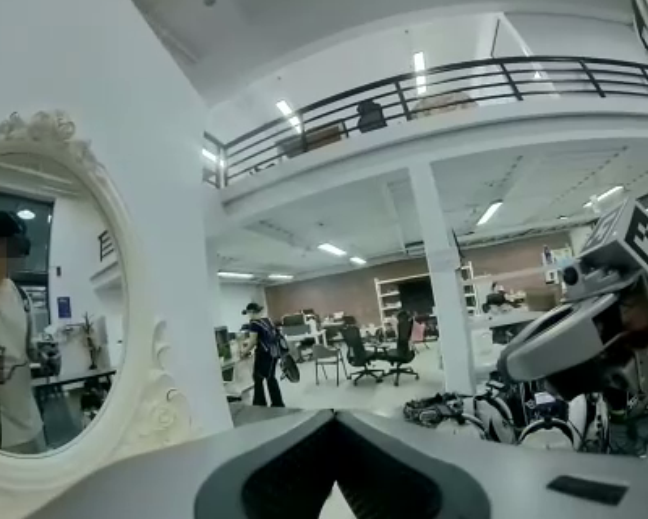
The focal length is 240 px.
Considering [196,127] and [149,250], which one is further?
[196,127]

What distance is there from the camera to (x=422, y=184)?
232.0 cm

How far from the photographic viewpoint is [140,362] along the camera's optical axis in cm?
44.4

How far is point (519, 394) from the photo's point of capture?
1.201m

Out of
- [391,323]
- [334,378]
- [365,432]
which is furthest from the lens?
[391,323]

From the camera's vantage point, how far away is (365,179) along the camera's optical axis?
256.1cm

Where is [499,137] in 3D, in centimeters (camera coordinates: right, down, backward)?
(181.3, -133.3, -210.3)

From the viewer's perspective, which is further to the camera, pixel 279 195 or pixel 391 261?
pixel 391 261

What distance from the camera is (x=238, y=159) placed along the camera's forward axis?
11.146 ft

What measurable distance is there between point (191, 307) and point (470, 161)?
9.939ft

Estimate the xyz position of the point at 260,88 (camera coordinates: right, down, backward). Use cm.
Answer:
(-114.9, -304.8, -388.8)

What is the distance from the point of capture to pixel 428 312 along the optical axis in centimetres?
459.9

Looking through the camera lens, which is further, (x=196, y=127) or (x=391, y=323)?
(x=391, y=323)

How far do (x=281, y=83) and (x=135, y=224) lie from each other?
14.734ft

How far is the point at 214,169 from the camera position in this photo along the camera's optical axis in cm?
331.4

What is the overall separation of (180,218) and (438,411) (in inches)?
85.58

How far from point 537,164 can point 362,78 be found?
121.88 inches

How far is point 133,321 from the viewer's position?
471 millimetres

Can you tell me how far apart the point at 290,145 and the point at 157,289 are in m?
3.025

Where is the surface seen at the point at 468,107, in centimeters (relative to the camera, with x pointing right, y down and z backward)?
(156.8, -172.1, -225.7)

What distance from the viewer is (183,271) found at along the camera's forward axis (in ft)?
2.211

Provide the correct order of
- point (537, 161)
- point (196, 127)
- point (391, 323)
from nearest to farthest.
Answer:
1. point (196, 127)
2. point (537, 161)
3. point (391, 323)

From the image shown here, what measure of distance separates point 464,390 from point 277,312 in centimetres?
398.8
